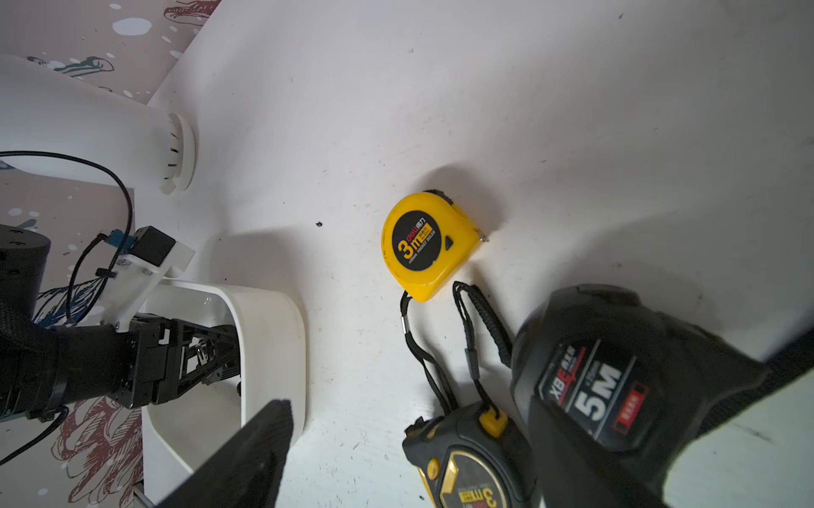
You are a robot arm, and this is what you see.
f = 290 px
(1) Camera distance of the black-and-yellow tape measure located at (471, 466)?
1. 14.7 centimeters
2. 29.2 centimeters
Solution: 1
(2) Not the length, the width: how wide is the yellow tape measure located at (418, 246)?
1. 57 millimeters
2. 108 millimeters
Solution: 1
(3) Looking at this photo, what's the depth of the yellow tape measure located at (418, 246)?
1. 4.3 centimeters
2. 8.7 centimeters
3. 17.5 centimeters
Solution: 3
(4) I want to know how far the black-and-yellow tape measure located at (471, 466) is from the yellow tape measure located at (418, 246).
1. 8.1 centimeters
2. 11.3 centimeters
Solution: 2
